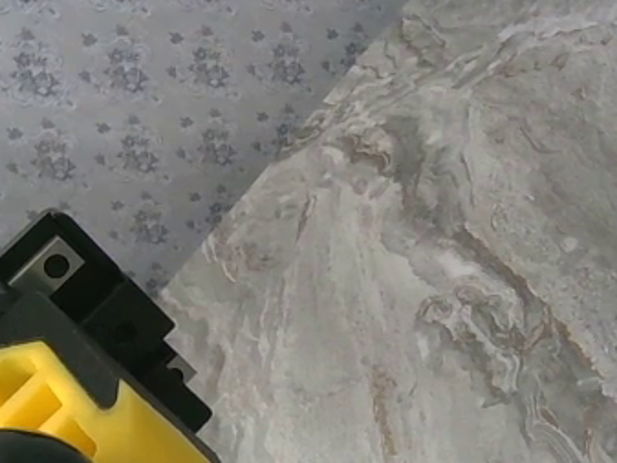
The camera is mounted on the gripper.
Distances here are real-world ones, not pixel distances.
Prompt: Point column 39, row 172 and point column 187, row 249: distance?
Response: I get 18.9 cm.

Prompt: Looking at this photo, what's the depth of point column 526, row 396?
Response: About 42.1 cm.

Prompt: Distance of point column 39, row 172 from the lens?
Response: Close to 71.2 cm.

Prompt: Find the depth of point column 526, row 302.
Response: Around 45.7 cm.

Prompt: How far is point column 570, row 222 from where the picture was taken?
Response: I'd estimate 46.9 cm.

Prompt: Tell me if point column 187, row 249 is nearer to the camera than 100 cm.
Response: Yep.

